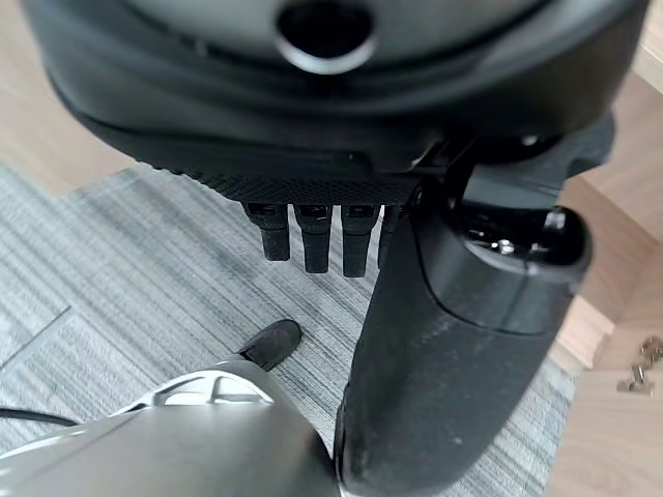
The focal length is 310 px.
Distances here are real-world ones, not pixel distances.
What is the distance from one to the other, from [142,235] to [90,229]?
0.259 feet

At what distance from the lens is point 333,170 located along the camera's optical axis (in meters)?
0.066

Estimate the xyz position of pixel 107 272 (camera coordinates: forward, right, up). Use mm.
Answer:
(488, -371, -19)

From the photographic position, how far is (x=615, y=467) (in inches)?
14.50

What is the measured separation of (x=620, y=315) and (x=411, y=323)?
547 mm

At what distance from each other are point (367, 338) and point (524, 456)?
0.561 m

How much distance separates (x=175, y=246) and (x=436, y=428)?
1.746ft

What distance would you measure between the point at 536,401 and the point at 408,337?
1.839ft

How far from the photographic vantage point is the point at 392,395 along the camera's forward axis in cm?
7.4

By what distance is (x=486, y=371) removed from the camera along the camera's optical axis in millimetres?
63

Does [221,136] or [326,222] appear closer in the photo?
[221,136]

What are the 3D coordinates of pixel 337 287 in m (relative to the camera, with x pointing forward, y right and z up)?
(0.526, -0.014, -0.045)

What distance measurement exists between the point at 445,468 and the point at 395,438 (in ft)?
0.054

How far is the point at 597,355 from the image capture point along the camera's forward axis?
462 mm

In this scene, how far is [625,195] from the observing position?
1.574 ft

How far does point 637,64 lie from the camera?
17.7 cm

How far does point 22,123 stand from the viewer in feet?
1.079

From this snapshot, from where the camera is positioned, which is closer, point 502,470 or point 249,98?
point 249,98

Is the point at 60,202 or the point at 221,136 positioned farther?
the point at 60,202

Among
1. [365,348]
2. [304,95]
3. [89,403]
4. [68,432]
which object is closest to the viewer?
[304,95]

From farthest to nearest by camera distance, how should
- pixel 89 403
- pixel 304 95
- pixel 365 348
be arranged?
pixel 89 403
pixel 365 348
pixel 304 95

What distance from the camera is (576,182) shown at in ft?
1.632

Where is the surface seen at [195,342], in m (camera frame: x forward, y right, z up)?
(0.478, -0.229, -0.124)
